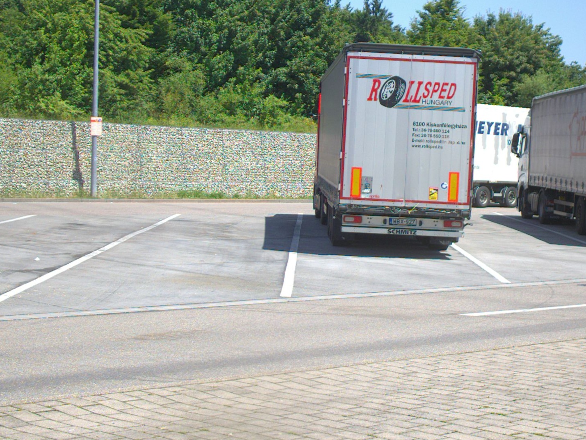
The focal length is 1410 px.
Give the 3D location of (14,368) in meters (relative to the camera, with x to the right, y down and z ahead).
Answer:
(-2.21, 1.17, 11.21)

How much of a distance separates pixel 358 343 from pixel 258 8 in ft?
156

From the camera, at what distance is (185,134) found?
5163cm

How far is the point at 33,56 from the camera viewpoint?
170 feet

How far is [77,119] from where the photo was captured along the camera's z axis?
162 feet

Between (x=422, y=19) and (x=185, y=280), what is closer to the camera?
(x=185, y=280)

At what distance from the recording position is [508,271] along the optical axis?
2442cm

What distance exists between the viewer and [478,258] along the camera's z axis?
2721 cm

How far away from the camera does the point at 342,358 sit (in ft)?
39.6

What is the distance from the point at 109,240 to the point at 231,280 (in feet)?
23.4

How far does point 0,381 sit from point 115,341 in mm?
2953

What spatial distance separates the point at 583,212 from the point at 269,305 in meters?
26.3

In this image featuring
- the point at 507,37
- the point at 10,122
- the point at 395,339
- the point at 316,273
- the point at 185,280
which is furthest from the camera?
the point at 507,37

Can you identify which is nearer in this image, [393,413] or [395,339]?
[393,413]

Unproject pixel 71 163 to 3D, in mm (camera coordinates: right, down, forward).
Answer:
(-7541, -1909, 47963)

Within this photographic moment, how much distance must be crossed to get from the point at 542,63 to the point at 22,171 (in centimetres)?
3330

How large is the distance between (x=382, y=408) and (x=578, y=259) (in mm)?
20006

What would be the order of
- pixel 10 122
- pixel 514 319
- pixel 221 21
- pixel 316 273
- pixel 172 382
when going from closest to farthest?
pixel 172 382 → pixel 514 319 → pixel 316 273 → pixel 10 122 → pixel 221 21

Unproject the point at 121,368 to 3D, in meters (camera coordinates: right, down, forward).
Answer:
(-1.38, 1.18, 11.33)

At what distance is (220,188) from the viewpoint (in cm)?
5246

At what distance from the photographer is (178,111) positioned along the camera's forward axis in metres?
53.9

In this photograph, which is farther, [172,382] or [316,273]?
[316,273]

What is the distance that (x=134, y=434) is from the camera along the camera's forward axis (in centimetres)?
771
